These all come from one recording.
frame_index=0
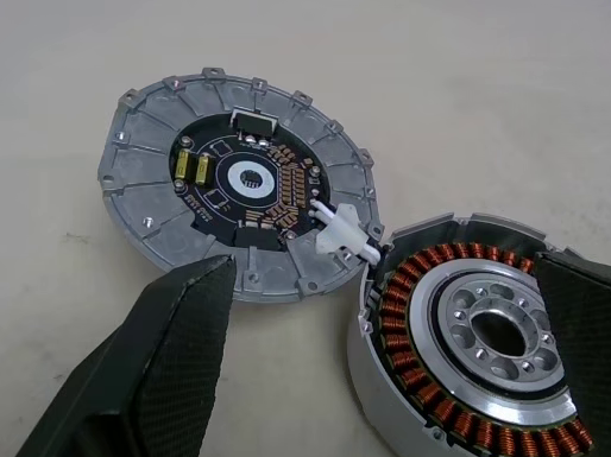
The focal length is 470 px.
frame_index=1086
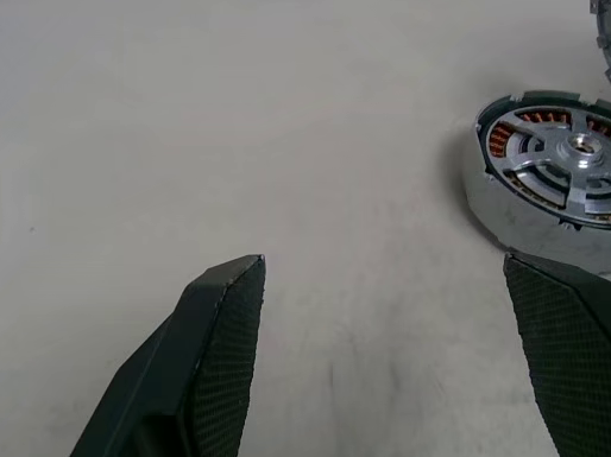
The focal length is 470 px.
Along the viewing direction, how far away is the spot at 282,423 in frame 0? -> The camera is 12.8 centimeters from the spot at 282,423 in frame 0.
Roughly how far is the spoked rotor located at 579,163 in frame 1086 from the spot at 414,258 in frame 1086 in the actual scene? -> About 8.4 centimeters, straight-line.
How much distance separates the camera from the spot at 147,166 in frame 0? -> 13.0 centimeters from the camera.
